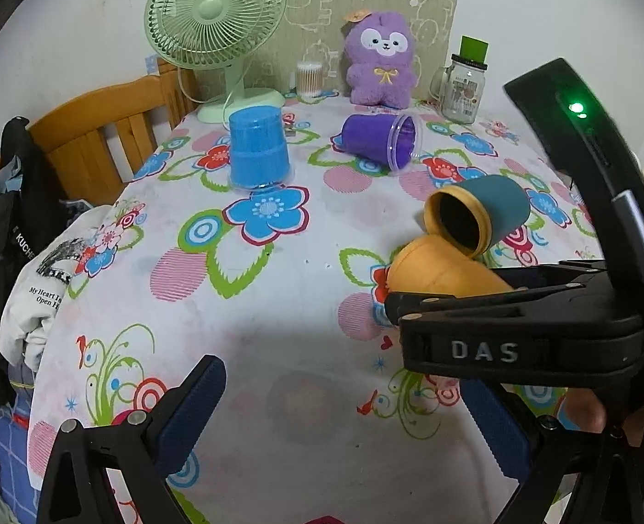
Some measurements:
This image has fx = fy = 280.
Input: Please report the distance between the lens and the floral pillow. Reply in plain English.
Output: I'd need a view that shows the floral pillow, and this one doesn't.
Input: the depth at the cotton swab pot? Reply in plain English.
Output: Roughly 49.4 cm.
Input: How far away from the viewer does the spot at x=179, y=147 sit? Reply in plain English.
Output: About 38.2 cm.
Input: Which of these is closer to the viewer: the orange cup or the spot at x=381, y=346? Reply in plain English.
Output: It's the orange cup.
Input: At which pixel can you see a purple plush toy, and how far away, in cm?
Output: x=382, y=60, 42.2 cm
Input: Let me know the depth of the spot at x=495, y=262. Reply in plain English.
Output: About 22.9 cm.
